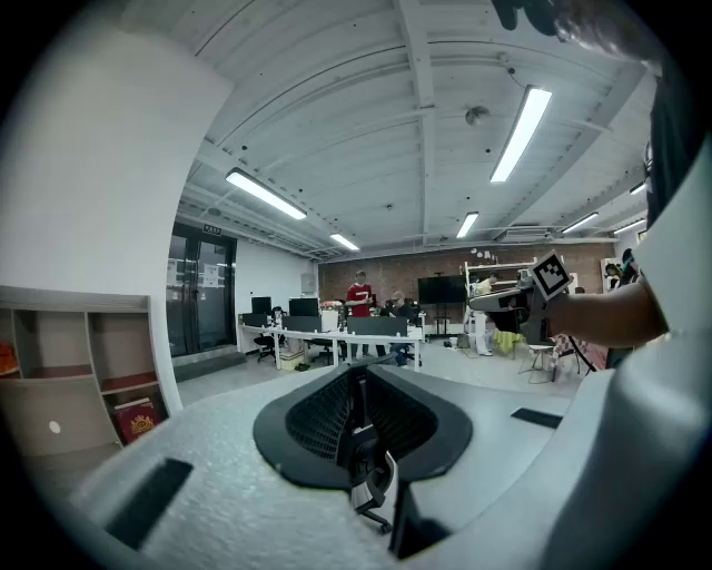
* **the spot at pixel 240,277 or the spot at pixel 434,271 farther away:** the spot at pixel 434,271
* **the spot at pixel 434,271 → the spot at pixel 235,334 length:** 525cm
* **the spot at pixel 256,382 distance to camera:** 216cm
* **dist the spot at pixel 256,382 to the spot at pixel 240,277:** 227cm
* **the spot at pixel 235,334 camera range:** 306cm
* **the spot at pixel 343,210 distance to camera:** 300cm
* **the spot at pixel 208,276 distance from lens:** 270cm
